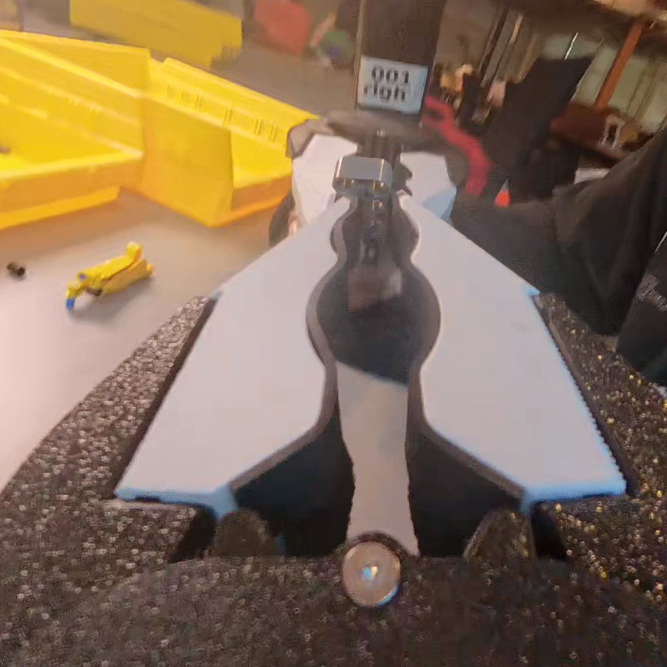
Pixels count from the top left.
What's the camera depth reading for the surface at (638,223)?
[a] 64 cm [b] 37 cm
[b] 37 cm
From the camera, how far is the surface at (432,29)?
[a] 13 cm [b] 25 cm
[b] 25 cm
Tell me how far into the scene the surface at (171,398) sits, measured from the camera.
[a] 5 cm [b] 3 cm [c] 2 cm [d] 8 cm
[d] 8 cm
